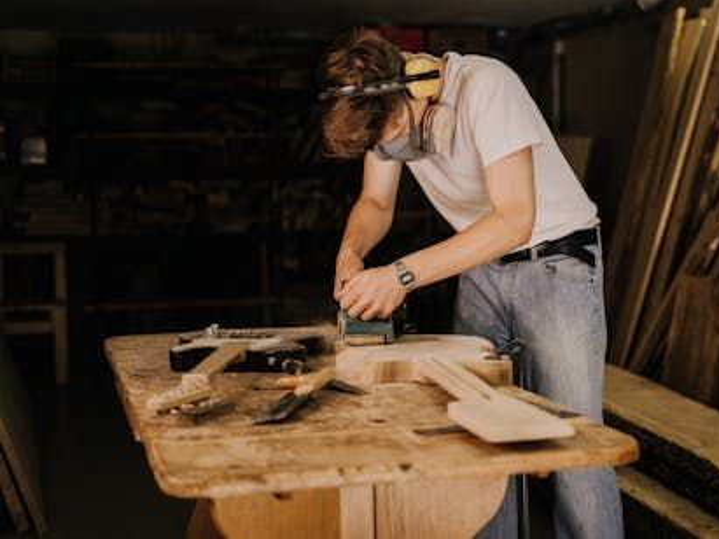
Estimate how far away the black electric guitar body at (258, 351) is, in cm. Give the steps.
Opposite edges: (170, 348), (325, 347)
Real size ≈ 36.6 cm
Size in the image = √((325 − 170)² + (348 − 347)²) = 155 px
Focal length ≈ 1080 px
Depth = focal length × real size ÷ size in the image = 1080 × 36.6 ÷ 155 = 255.0 cm
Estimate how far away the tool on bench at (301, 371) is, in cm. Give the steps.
Opposite edges: (256, 385), (365, 392)
Real size ≈ 23.3 cm
Size in the image = √((365 − 256)² + (392 − 385)²) = 109 px
Depth = focal length × real size ÷ size in the image = 1080 × 23.3 ÷ 109 = 230.9 cm
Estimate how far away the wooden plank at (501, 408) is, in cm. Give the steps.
Opposite edges: (414, 362), (565, 438)
Real size ≈ 29.8 cm
Size in the image = √((565 − 414)² + (438 − 362)²) = 169 px
Depth = focal length × real size ÷ size in the image = 1080 × 29.8 ÷ 169 = 190.4 cm
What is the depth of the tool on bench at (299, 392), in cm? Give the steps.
Opposite edges: (261, 424), (326, 367)
Real size ≈ 17.2 cm
Size in the image = √((326 − 261)² + (424 − 367)²) = 86 px
Depth = focal length × real size ÷ size in the image = 1080 × 17.2 ÷ 86 = 216.0 cm
